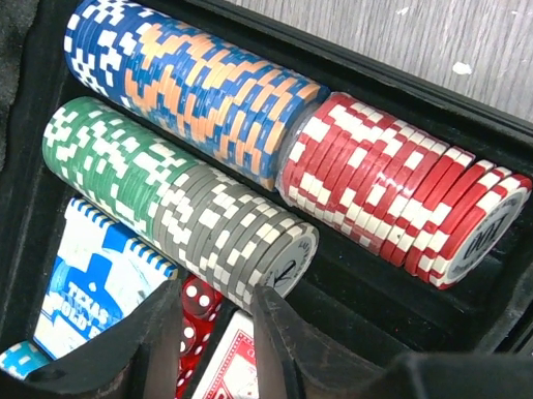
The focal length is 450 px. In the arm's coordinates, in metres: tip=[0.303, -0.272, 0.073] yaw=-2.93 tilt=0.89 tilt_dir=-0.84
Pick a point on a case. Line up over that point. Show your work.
Case: pixel (359, 298)
Where the gripper would land: (228, 285)
Gap right in the picture ≈ 0.035 m
Gap up in the picture ≈ -0.009 m
Picture right, in the arm's axes = (cos(yaw), sin(yaw)) = (cos(-2.93), sin(-2.93)) = (-0.978, -0.210)
Picture up, in the arm's axes = (-sin(yaw), cos(yaw)) = (0.210, -0.978)
Move = gap right × picture right + gap up × picture up = 0.035 × (-0.978, -0.210) + (-0.009) × (0.210, -0.978) = (-0.036, 0.001) m
Goal = tip + move = (0.303, -0.272) + (-0.036, 0.001) = (0.267, -0.271) m
Distance to move = √((-0.036)² + 0.001²) = 0.036 m
Lined up before the move (within 0.02 m)? 0.036 ≥ 0.02, so no
